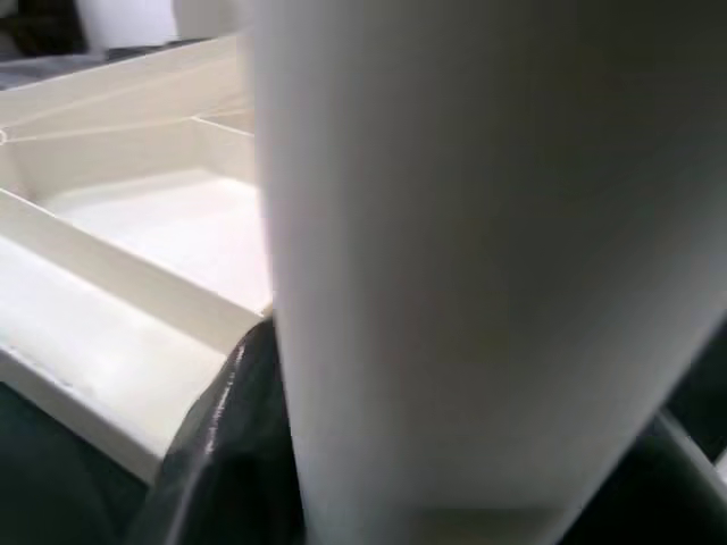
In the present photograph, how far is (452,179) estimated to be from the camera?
0.137 ft

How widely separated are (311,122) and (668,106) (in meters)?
0.032

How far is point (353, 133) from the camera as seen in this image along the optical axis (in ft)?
0.147

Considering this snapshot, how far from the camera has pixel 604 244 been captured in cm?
4.2

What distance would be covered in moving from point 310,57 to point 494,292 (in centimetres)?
2.9

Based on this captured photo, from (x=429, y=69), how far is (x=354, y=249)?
0.76 inches

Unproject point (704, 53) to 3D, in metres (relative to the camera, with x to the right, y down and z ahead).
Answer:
(0.026, -0.016, 0.035)

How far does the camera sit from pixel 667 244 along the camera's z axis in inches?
1.68

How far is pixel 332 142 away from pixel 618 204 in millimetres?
27

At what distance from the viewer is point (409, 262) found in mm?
47

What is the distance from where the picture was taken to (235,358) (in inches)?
2.69

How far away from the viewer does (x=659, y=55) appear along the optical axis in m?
0.035

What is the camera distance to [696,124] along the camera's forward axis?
37 millimetres

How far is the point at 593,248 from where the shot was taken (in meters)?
0.042

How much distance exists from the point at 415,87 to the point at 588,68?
14mm

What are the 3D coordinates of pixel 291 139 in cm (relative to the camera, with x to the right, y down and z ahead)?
(-0.8, -1.3, 5.0)

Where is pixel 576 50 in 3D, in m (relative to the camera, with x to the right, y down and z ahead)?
(0.016, -0.016, 0.035)
